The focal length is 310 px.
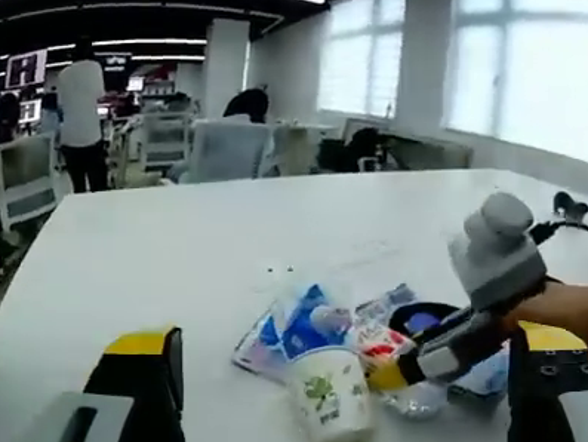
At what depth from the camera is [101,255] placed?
0.497 meters

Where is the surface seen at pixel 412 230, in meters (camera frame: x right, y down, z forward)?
(0.271, 0.025, 0.687)

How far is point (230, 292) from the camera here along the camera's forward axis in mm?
443

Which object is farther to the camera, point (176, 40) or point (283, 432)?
point (176, 40)

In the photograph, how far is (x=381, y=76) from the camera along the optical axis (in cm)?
338.8

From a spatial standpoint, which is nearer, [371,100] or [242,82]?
[371,100]

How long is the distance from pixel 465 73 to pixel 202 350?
2997 millimetres

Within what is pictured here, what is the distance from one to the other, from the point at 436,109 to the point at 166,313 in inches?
120.50

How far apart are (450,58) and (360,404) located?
3140 millimetres

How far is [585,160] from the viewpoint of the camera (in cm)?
150.6

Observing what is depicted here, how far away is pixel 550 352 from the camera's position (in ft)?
0.226

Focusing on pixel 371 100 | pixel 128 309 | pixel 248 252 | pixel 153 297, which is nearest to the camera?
pixel 128 309

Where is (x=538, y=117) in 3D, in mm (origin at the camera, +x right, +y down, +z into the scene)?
(1890, -786, 1806)

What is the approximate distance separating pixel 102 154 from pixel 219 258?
250.2 cm

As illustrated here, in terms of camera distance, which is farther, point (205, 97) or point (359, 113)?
point (205, 97)

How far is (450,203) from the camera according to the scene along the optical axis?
2.977 ft

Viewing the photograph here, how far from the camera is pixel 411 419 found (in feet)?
0.800

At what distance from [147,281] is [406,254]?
465 millimetres

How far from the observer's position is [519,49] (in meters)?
1.794

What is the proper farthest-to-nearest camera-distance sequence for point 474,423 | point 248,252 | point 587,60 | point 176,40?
point 176,40 > point 587,60 > point 248,252 > point 474,423

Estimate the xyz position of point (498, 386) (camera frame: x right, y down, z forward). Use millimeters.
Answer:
(205, 180, 244)

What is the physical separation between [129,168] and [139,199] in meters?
2.700

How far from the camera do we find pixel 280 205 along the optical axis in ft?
2.671
